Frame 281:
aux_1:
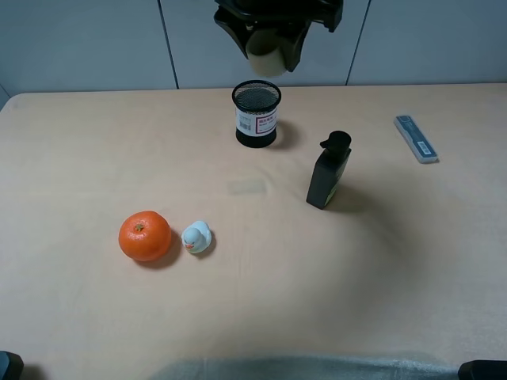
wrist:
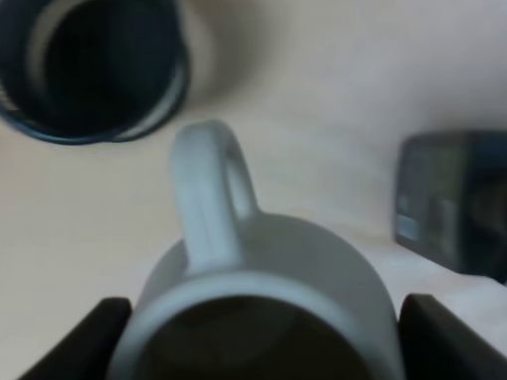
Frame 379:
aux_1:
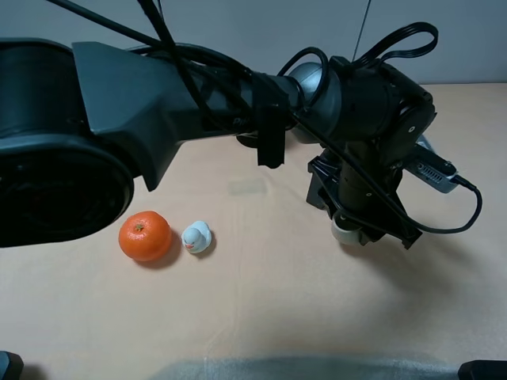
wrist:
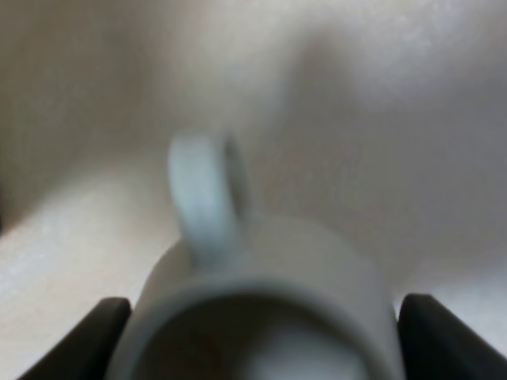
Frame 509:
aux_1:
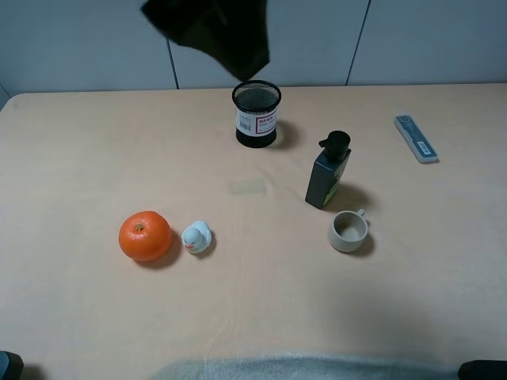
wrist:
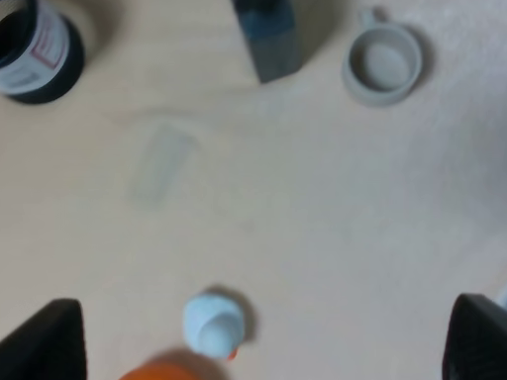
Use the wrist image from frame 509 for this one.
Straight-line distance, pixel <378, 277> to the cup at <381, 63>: 16 cm.
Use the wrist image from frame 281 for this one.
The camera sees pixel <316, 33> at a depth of 35 cm.
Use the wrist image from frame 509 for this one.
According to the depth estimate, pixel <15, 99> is 48 cm from the camera.
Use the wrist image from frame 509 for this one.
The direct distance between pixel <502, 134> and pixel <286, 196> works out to 17 cm.
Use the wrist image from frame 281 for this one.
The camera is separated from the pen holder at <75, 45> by 32 cm.
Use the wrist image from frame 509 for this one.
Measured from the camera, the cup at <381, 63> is 47 cm away.
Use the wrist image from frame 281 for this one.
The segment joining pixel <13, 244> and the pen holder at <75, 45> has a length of 12 cm.
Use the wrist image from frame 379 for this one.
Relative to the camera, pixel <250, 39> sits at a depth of 14 cm.
